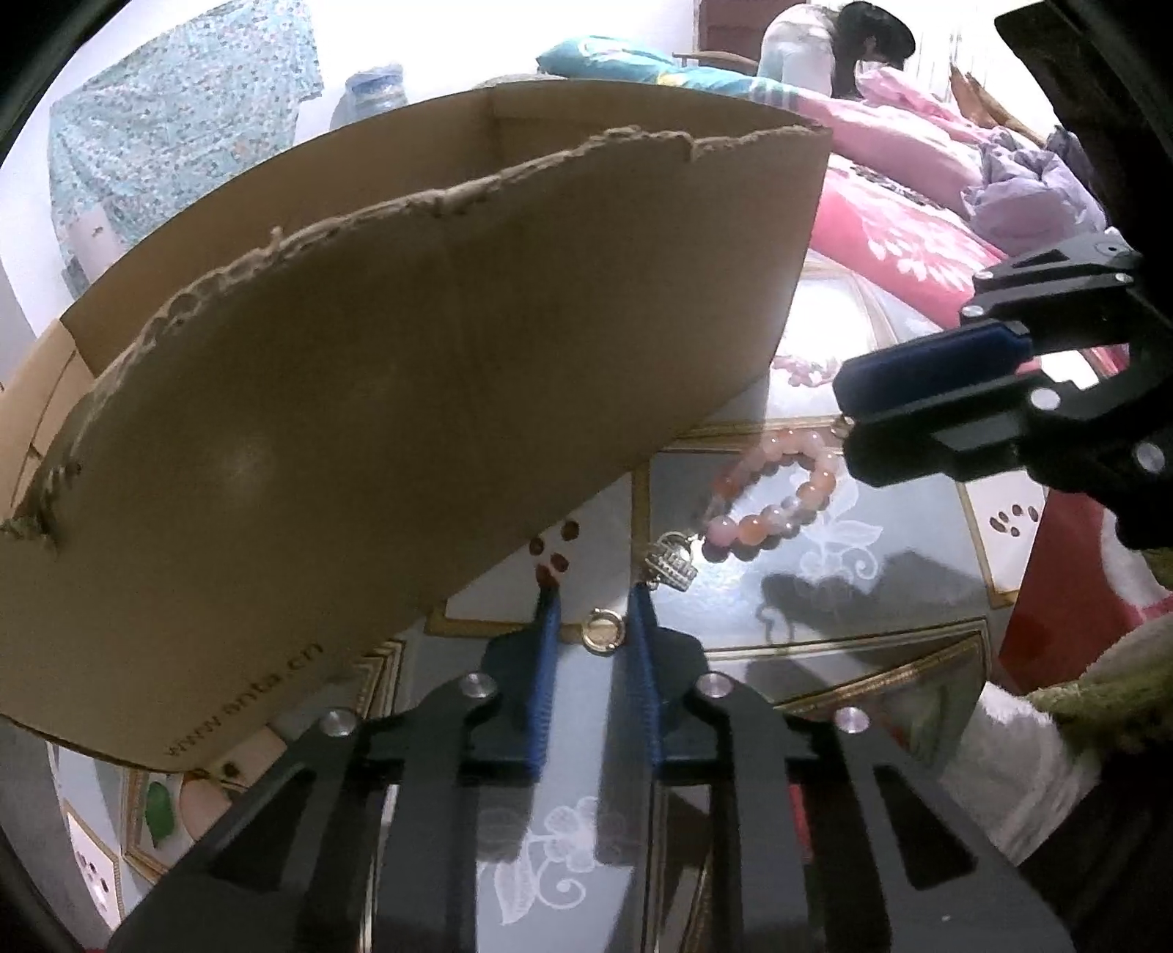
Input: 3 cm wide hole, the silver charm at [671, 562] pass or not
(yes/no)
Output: yes
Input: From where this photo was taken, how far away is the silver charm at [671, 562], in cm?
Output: Close to 13.5 cm.
